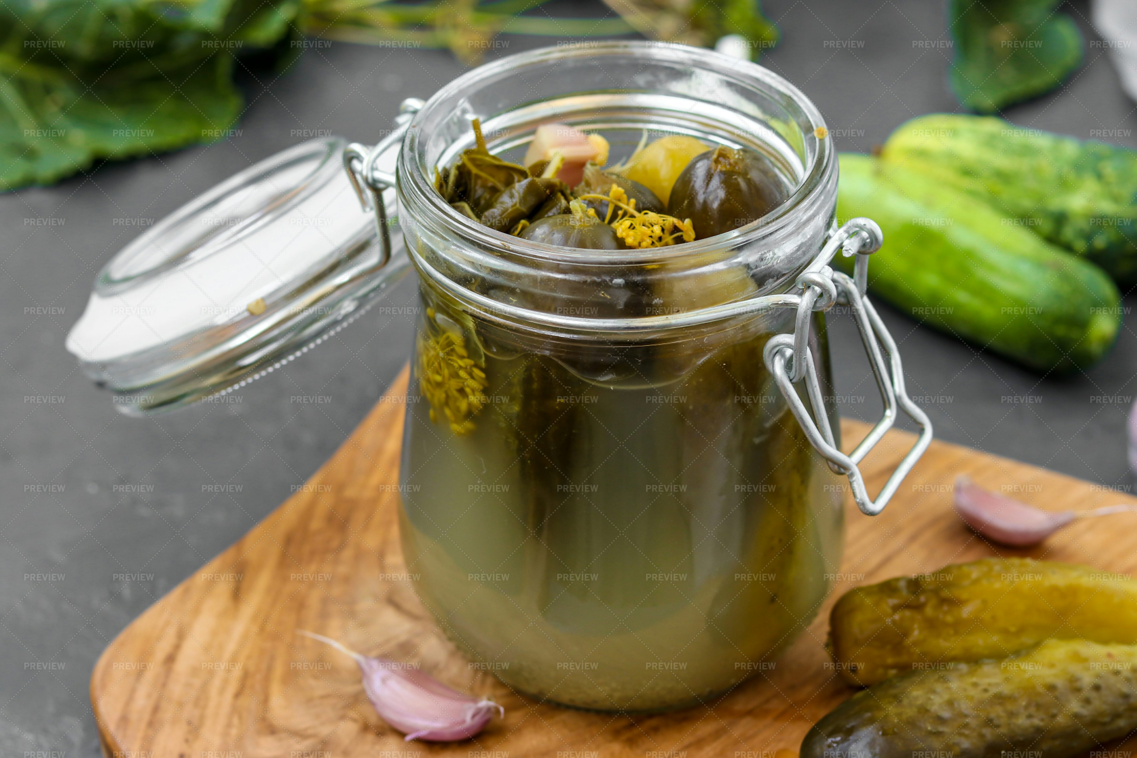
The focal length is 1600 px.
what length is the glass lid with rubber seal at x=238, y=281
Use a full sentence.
The object referred to as the glass lid with rubber seal at x=238, y=281 is roughly 3.8 in long.
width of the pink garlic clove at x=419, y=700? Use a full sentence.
The estimated width of the pink garlic clove at x=419, y=700 is 0.6 in.
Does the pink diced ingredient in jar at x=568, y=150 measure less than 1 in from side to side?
Yes.
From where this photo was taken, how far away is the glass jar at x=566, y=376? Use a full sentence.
Seen from the camera, the glass jar at x=566, y=376 lies at a depth of 12.3 in.
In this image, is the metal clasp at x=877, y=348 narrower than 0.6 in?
No.
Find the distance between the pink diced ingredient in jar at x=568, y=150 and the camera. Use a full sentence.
Relative to the camera, the pink diced ingredient in jar at x=568, y=150 sits at a depth of 13.8 in.
